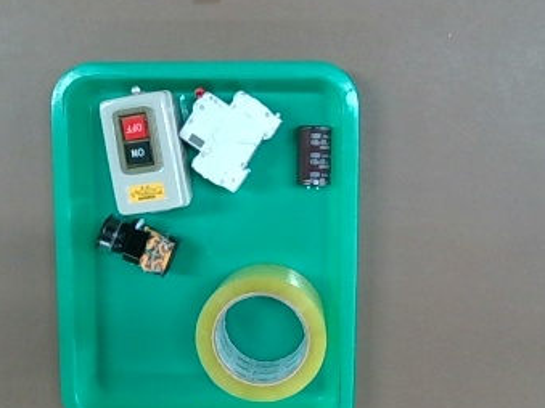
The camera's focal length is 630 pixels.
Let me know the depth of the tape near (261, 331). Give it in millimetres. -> ~575 millimetres
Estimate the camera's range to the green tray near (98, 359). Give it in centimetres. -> ~58.7 centimetres
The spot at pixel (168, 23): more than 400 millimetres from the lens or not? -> Yes
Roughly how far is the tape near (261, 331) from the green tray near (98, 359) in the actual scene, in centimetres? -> ~15.7 centimetres
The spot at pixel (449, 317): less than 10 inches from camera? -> No
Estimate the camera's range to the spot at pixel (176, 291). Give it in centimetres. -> ~57.5 centimetres
